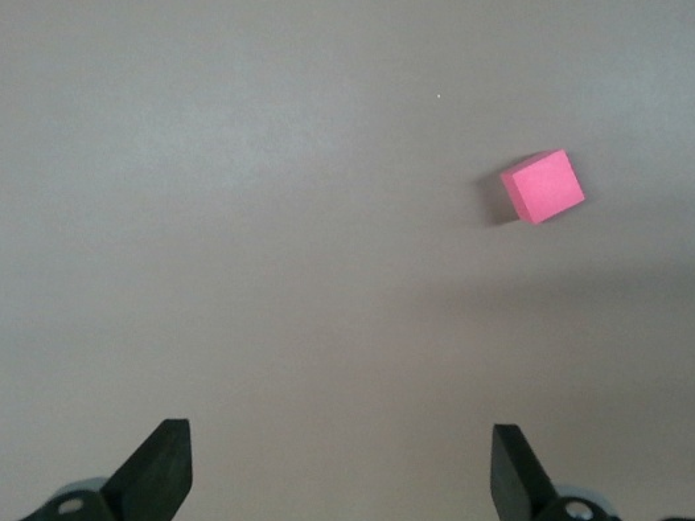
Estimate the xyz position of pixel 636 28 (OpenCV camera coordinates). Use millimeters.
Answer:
(318, -256, 543)

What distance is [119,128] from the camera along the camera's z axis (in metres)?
0.614

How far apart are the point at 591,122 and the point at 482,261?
19.9 cm

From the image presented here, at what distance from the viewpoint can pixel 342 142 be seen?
59.4 centimetres

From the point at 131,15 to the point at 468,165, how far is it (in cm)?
42.0

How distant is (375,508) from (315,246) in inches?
14.09

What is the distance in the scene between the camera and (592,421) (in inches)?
24.71

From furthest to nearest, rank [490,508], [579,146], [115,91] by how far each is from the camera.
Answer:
1. [490,508]
2. [115,91]
3. [579,146]

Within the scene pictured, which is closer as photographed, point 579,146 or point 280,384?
point 579,146

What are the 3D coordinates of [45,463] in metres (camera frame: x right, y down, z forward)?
(-0.405, 0.273, 0.705)

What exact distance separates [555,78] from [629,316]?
296 mm

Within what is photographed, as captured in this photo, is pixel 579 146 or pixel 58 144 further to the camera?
pixel 58 144

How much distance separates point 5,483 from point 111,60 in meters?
0.578

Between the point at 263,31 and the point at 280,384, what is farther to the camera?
the point at 280,384

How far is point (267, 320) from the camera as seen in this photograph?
64.1 cm

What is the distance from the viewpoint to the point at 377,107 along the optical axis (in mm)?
583

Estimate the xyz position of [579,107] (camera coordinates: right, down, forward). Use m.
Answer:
(0.262, -0.173, 0.563)

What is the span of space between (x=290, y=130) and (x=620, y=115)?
377mm

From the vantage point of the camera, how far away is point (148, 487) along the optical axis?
126mm

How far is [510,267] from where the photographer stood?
0.603m

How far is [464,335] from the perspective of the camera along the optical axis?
623mm

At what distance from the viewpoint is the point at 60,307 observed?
0.662 meters

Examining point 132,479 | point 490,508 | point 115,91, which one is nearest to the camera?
point 132,479
